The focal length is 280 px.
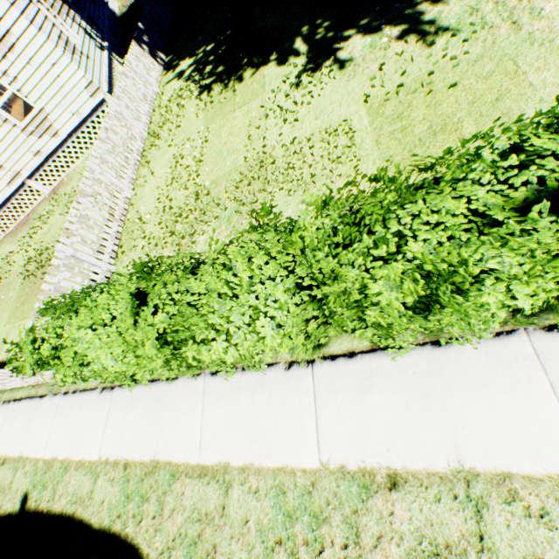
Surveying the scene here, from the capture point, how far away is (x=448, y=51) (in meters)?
4.52

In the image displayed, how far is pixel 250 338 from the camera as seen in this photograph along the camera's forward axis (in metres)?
2.27

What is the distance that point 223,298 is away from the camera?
252 centimetres

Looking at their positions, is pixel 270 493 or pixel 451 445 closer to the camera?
pixel 451 445

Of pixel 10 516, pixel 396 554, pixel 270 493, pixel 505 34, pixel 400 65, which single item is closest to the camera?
pixel 396 554

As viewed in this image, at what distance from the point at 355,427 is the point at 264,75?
7.98 metres

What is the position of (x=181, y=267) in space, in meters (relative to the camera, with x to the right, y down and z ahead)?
(-1.13, -0.14, 3.21)

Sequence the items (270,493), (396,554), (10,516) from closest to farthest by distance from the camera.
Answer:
1. (396,554)
2. (270,493)
3. (10,516)

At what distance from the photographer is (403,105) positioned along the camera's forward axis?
14.9 feet

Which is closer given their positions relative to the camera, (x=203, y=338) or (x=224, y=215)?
(x=203, y=338)

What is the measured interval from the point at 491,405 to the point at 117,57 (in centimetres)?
2007

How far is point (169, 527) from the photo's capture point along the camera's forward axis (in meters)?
3.66

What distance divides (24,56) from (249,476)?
13.4 meters

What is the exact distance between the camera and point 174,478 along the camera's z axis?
12.8 feet

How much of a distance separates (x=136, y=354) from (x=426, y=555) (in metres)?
3.46

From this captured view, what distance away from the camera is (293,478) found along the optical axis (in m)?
3.17

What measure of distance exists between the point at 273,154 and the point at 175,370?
14.6ft

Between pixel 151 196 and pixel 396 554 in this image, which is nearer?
pixel 396 554

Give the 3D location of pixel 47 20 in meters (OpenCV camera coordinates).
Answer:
(-7.93, -8.85, 9.55)

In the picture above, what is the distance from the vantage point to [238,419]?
376cm

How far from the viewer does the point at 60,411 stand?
18.8 ft

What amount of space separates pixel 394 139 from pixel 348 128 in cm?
94

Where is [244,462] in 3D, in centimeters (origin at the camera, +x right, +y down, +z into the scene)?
(-44, 230, 351)
